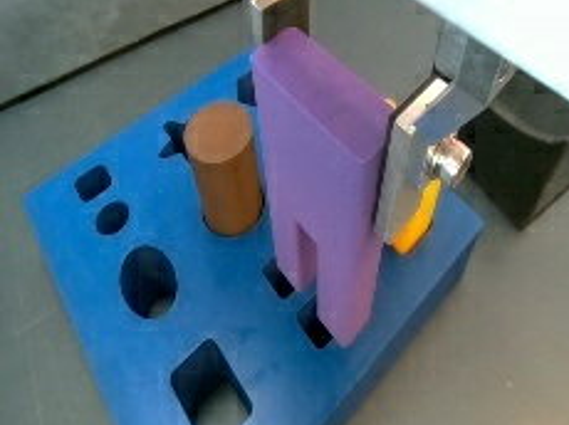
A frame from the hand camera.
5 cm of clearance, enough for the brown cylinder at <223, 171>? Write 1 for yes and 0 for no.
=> 1
